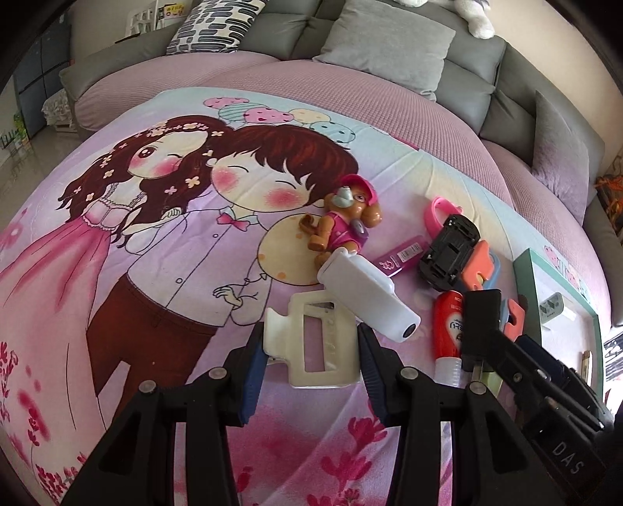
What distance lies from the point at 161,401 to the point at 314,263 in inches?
4.90

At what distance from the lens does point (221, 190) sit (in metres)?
0.182

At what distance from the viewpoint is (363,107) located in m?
0.362

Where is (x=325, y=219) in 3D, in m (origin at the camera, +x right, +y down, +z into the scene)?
(0.010, -0.032, 0.155)

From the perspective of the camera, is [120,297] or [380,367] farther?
[120,297]

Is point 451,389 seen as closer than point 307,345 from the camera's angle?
Yes

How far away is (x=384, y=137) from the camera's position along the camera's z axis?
28.7 centimetres

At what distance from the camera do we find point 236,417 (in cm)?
6.4

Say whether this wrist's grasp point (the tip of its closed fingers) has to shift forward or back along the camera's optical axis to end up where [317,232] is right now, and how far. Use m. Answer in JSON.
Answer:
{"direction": "forward", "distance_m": 0.023}

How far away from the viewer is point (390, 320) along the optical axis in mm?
107

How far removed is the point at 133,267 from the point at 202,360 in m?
0.083

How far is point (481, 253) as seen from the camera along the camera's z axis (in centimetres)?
17.9

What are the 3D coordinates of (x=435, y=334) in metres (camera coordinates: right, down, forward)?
(0.087, 0.046, 0.147)

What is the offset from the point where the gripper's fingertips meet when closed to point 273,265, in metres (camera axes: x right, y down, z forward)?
(-0.024, -0.037, 0.027)

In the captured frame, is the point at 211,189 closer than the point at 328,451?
No

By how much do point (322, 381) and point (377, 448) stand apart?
0.064 meters

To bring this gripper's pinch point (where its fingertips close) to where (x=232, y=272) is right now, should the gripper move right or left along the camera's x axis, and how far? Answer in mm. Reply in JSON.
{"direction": "left", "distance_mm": 50}

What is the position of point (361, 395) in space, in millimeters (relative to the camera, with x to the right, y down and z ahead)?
(30, 74, 123)

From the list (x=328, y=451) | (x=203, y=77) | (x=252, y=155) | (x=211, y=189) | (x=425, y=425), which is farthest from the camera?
(x=203, y=77)

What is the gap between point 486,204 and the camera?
259mm

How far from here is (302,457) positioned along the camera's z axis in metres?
0.099

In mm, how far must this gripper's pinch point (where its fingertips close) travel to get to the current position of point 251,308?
38

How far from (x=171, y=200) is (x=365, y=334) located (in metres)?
0.176

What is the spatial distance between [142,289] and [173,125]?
0.210 meters

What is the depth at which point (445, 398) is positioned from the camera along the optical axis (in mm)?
65

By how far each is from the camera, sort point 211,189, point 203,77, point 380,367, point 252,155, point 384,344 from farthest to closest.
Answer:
point 203,77
point 252,155
point 211,189
point 384,344
point 380,367

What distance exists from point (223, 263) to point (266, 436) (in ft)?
0.361
